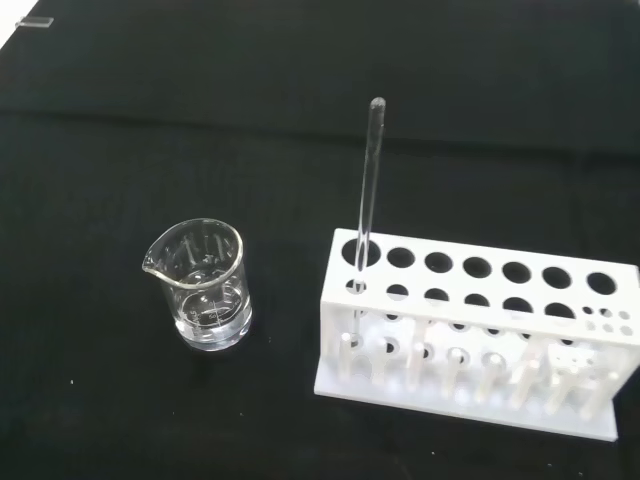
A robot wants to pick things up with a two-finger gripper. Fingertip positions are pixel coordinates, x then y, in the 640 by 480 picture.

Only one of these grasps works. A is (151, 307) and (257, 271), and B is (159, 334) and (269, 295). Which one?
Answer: A

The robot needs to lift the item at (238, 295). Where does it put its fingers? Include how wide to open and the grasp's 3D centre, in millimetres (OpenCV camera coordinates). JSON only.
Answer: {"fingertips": [[139, 290], [254, 261]], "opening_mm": 90, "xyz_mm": [-97, 27, 477]}

